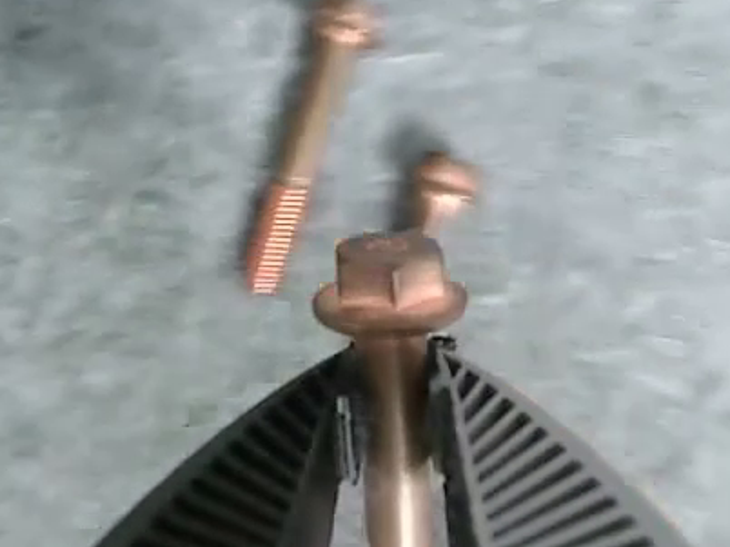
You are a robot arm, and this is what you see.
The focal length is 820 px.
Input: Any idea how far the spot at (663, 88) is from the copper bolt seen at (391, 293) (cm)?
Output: 14.1
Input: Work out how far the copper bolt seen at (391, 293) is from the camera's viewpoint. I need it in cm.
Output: 12.0
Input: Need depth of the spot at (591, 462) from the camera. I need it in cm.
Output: 9.9
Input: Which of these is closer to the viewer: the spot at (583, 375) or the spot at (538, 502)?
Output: spot at (538, 502)
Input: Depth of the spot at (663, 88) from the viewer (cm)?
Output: 22.3
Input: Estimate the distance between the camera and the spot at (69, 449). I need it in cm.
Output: 20.8
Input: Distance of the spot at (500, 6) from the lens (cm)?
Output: 21.4
